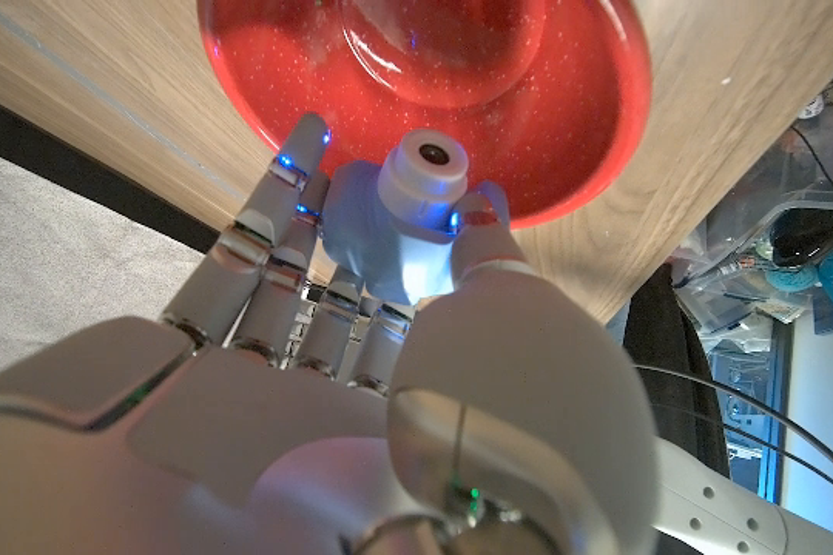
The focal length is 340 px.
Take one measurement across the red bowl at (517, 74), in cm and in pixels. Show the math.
Actual size ≈ 15.3 cm
Opposite edges: (241, 113), (647, 113)
Size in pixels = 647 − 241 = 406 px
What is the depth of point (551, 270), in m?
0.355
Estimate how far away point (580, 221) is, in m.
0.253
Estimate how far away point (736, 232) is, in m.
1.172
